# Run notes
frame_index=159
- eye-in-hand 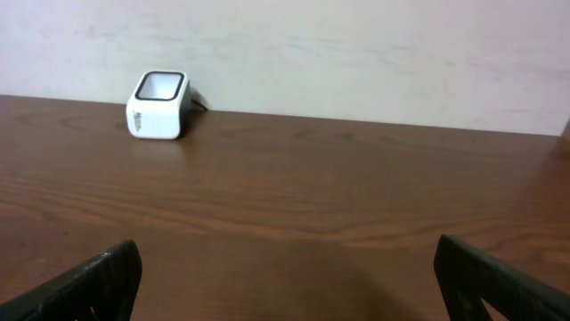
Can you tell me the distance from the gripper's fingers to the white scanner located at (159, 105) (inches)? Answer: 17.2 inches
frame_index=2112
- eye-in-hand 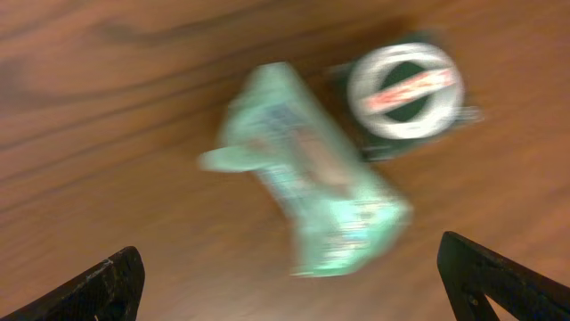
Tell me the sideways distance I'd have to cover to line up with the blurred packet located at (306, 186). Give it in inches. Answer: 0.5 inches right
